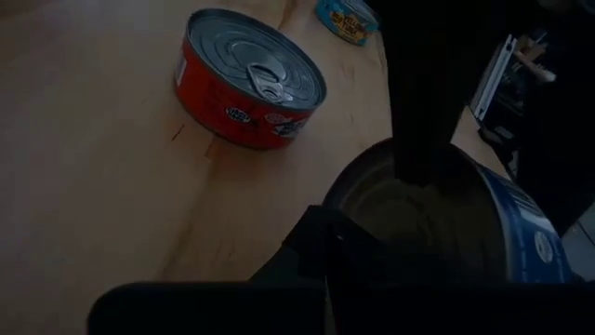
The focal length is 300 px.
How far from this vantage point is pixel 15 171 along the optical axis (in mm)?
101

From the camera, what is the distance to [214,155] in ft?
0.496

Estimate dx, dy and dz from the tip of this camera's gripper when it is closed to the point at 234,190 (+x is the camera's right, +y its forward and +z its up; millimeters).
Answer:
(-41, 35, 9)

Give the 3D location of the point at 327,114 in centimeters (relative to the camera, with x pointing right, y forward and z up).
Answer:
(2.2, 23.4, 4.3)

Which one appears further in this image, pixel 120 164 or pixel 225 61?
pixel 225 61

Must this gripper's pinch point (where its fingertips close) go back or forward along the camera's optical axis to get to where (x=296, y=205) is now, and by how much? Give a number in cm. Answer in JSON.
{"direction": "forward", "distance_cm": 4.9}

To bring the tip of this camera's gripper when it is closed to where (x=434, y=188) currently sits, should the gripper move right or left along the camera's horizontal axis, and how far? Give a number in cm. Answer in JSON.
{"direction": "right", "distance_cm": 3.4}

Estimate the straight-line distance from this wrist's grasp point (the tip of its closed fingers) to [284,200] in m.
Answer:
0.050

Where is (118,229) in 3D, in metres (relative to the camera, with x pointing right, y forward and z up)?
(-0.065, 0.107, -0.021)

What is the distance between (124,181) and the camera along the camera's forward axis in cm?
11.8

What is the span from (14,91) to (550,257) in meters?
0.190

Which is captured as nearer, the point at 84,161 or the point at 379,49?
the point at 84,161

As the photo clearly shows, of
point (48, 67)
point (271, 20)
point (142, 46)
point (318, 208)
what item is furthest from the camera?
point (271, 20)

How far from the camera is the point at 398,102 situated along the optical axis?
89 millimetres

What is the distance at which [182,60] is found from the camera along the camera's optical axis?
0.152m

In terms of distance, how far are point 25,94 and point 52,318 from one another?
0.090m

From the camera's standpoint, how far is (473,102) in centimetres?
49.8

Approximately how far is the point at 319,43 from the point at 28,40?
9.74 inches

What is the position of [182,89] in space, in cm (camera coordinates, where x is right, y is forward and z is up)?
(-6.0, 15.5, 4.1)

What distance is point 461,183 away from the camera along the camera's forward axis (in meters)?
0.092

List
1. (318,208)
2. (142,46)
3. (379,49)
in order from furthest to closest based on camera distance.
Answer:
1. (379,49)
2. (142,46)
3. (318,208)

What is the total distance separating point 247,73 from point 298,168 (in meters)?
0.060

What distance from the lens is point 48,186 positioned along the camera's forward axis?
0.104 metres

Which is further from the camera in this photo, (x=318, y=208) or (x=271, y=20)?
(x=271, y=20)

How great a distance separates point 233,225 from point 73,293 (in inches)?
2.32

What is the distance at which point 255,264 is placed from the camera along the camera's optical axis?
0.126 meters

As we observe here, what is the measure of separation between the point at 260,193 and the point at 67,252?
8.0cm
